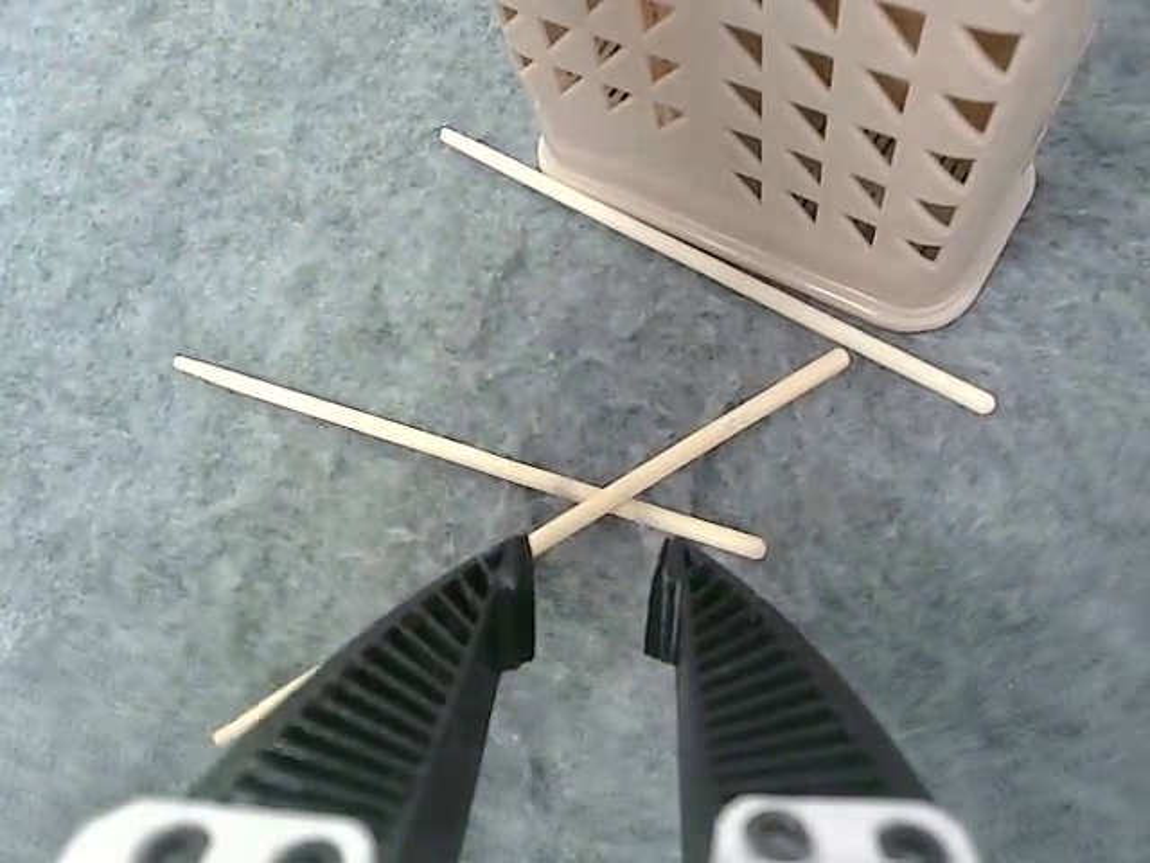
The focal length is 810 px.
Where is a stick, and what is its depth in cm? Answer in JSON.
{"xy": [928, 376], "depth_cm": 20.4}
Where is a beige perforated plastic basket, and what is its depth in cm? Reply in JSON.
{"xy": [840, 144], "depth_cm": 16.3}
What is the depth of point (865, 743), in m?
0.088
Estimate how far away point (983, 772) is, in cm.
18.0
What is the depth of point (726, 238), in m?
0.222
